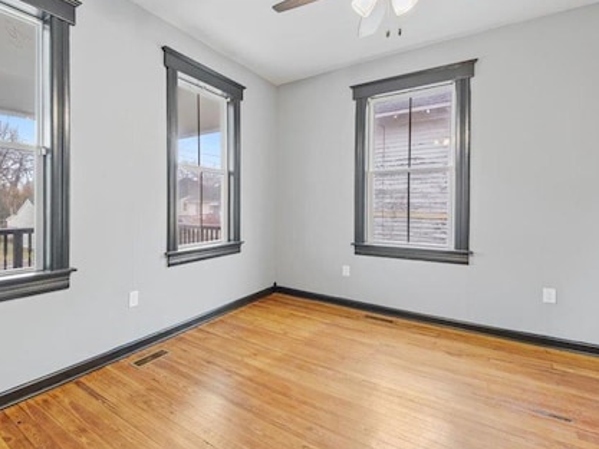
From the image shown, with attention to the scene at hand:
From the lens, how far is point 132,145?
8.51 ft

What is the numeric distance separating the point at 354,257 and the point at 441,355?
4.61 ft

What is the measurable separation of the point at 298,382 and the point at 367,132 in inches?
109

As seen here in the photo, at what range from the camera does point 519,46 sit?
3301 mm

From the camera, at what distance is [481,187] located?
11.5 ft

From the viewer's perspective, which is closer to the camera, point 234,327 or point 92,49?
point 92,49

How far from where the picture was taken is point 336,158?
166 inches

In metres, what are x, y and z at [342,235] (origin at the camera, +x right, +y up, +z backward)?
(0.46, -0.12, -4.24)

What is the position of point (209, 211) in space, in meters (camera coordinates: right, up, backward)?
(-1.03, 0.15, -3.76)

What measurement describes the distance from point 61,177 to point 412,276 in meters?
3.35

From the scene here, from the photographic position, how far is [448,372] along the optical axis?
9.05ft

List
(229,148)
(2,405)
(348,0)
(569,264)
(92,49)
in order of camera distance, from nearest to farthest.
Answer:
(2,405) < (92,49) < (348,0) < (569,264) < (229,148)

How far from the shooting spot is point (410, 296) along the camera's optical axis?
389 centimetres

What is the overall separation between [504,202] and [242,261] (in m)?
2.66

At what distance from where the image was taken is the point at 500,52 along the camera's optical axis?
3373 mm

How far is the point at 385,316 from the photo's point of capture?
3.97 m

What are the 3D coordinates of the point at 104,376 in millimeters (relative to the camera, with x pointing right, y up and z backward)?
(-1380, -1066, -2307)

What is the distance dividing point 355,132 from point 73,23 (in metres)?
2.94

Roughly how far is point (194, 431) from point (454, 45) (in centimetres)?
388

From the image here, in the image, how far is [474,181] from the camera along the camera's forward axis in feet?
11.6

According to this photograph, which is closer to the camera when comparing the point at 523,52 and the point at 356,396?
the point at 356,396

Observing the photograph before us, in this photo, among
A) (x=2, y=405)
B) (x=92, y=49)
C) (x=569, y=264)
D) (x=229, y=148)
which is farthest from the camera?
(x=229, y=148)

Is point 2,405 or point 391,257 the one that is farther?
point 391,257
